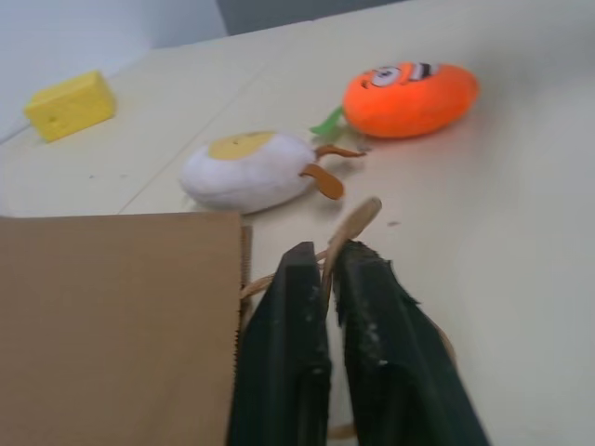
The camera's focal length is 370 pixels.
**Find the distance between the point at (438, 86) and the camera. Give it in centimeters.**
23.7 centimeters.

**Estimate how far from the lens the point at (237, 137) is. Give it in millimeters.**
237 millimeters.

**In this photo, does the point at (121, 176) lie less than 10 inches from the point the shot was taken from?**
No.

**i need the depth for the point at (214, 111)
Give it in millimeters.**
415 millimeters.

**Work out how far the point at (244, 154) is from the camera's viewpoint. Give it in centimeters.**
22.1 centimeters.

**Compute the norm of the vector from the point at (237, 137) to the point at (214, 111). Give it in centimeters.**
20.1 centimeters.

